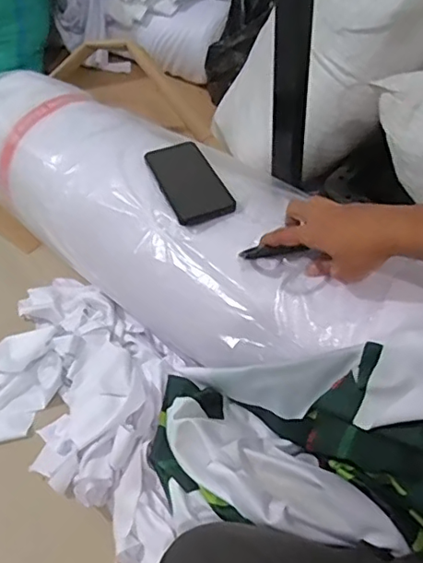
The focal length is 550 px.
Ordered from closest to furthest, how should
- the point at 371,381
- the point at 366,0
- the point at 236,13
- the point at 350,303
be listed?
the point at 371,381 → the point at 350,303 → the point at 366,0 → the point at 236,13

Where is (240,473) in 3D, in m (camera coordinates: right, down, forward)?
(0.029, 0.199, 0.582)

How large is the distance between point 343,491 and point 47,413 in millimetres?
407

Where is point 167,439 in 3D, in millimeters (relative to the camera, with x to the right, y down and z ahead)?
(-51, 182, 638)

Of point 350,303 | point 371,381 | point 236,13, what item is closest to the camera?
point 371,381

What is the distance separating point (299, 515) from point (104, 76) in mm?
1178

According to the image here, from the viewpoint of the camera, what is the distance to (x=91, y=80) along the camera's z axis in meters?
1.391

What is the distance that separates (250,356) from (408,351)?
0.574 feet

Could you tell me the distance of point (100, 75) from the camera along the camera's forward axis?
4.556ft

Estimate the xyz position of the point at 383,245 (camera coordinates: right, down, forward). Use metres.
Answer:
(0.164, -0.034, 0.531)

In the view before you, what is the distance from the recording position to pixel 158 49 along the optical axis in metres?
1.315

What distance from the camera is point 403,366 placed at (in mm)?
530

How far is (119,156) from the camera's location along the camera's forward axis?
776 millimetres

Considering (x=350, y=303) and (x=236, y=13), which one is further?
(x=236, y=13)

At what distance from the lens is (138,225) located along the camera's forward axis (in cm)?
72.8

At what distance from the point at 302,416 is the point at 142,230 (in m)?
0.311

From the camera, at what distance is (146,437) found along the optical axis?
0.640 m

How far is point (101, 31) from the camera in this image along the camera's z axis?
1341mm

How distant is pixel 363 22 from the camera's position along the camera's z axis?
68.7 cm

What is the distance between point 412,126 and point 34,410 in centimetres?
59.6

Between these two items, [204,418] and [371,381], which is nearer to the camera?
[371,381]

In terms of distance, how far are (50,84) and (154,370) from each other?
577 mm

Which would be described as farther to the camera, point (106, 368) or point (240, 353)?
point (106, 368)
